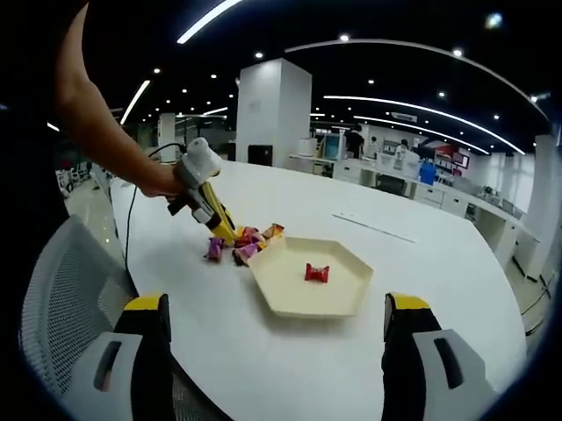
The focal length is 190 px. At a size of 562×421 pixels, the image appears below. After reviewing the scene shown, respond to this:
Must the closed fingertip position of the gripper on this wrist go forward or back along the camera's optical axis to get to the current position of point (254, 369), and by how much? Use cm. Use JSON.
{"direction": "forward", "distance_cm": 2.8}

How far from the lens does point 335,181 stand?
1.13m

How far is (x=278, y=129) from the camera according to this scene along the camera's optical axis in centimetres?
273.6

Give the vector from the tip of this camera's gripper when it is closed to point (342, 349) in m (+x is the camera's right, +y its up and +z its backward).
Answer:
(0.074, -0.120, -0.053)

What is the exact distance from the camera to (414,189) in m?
1.96

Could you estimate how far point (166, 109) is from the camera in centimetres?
464.8

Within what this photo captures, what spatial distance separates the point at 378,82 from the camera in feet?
9.89

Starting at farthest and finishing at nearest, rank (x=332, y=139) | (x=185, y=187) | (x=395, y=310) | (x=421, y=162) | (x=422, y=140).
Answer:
(x=422, y=140) > (x=332, y=139) > (x=421, y=162) > (x=185, y=187) > (x=395, y=310)

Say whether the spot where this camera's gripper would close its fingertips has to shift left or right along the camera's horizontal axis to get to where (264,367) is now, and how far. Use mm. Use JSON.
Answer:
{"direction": "left", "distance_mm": 25}

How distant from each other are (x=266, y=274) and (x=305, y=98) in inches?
139.51

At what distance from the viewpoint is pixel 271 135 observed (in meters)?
2.80

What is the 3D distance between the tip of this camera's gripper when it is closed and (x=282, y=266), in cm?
21.8

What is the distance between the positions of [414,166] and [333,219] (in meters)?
2.15

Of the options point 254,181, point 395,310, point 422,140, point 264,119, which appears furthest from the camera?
point 422,140

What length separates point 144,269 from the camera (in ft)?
0.95

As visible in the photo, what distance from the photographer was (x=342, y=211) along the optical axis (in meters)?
0.64

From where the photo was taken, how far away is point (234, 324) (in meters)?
0.22

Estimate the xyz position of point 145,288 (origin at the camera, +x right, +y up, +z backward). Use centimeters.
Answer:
(-23.0, -13.1, -24.4)

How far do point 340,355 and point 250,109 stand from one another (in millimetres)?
3460

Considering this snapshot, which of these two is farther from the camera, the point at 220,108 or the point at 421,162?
the point at 220,108

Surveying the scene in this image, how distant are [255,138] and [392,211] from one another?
2.82 metres

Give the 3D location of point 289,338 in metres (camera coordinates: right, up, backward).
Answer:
(0.016, -0.163, -0.203)

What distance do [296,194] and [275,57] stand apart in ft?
10.42

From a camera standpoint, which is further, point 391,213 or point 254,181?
point 254,181

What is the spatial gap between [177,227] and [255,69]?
341.7 cm

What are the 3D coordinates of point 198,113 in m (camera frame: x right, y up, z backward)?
(-2.649, 3.418, -5.221)

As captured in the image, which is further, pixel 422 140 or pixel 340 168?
pixel 422 140
